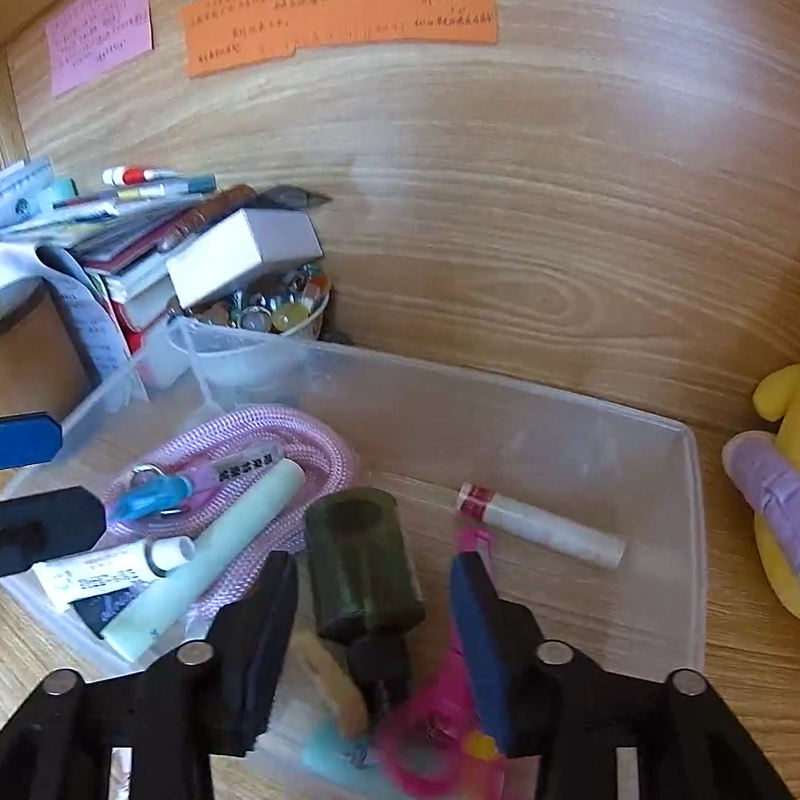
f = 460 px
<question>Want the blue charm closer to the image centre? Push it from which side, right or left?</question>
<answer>Left.</answer>
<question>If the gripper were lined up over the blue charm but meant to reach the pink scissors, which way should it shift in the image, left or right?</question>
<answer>Right.</answer>
